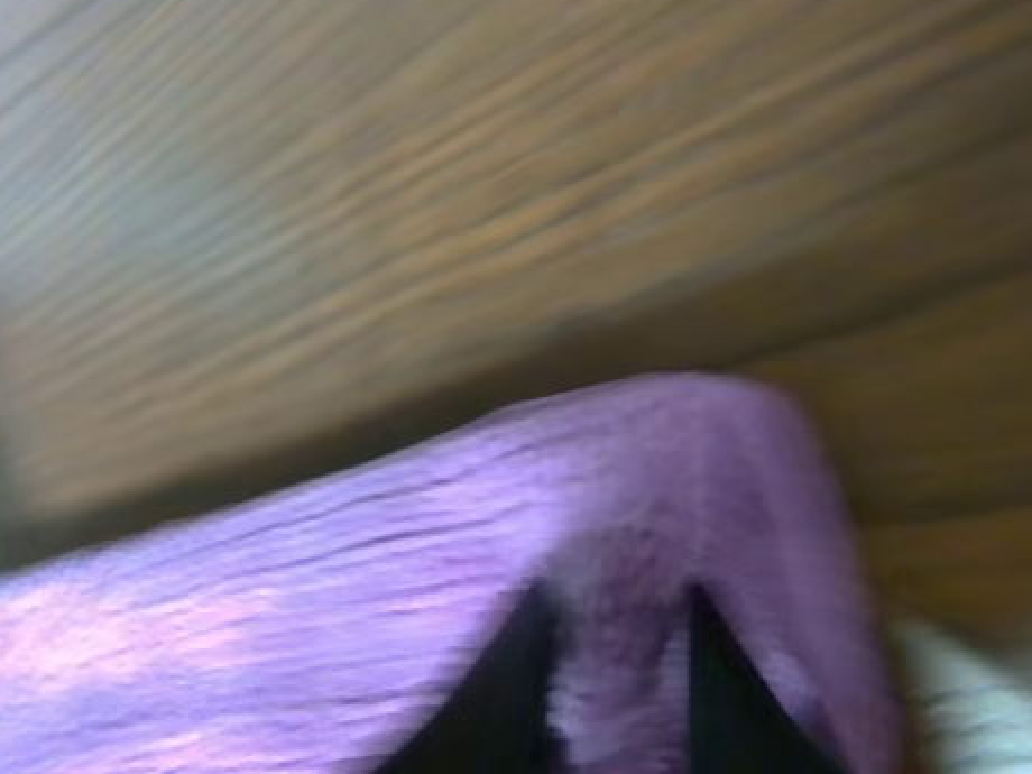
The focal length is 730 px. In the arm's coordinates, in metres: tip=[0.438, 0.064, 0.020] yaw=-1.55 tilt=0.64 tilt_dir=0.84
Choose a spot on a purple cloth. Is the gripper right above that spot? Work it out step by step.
Purple cloth: at (252, 640)
Spot straight below the gripper: (670, 594)
Gap right in the picture ≈ -0.105 m
Gap up in the picture ≈ -0.029 m
Picture right, in the arm's axes = (cos(yaw), sin(yaw)) = (cos(-1.55), sin(-1.55)) = (0.021, -1.000)
Picture up, in the arm's axes = (-sin(yaw), cos(yaw)) = (1.000, 0.021)
Move = gap right × picture right + gap up × picture up = -0.105 × (0.021, -1.000) + (-0.029) × (1.000, 0.021) = (-0.031, 0.104) m
Target = tip + move = (0.438, 0.064) + (-0.031, 0.104) = (0.407, 0.168) m
Distance to move = √((-0.031)² + 0.104²) = 0.109 m
Lined up (within 0.02 m)? 0.109 ≥ 0.02, so no
